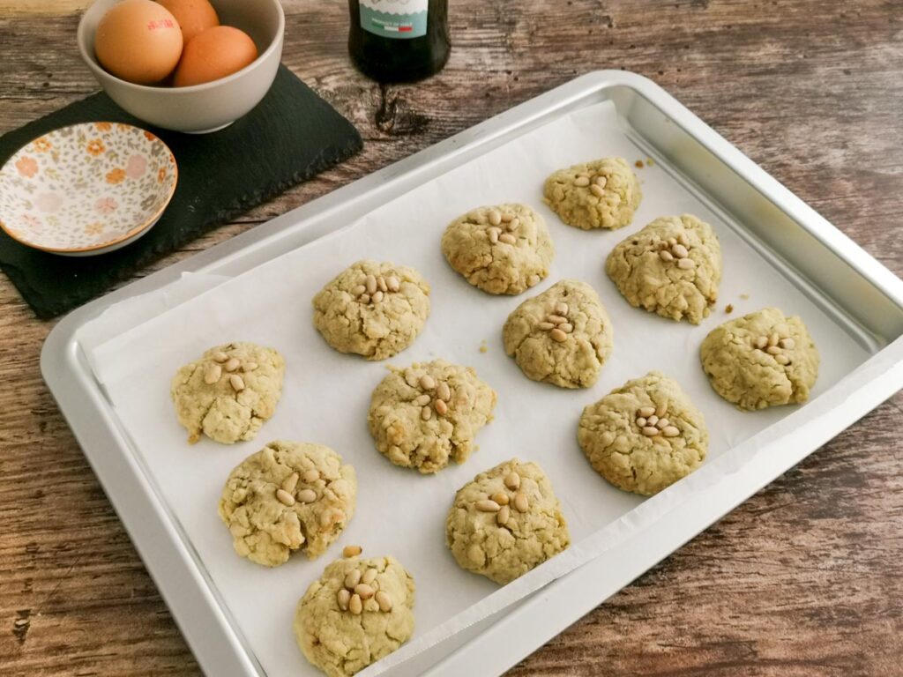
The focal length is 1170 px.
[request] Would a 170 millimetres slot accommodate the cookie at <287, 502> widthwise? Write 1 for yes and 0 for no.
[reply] 1
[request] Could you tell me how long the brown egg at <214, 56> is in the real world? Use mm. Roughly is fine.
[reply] 47
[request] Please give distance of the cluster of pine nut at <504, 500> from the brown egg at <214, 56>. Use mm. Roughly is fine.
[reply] 302
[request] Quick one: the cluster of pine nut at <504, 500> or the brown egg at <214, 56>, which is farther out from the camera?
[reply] brown egg
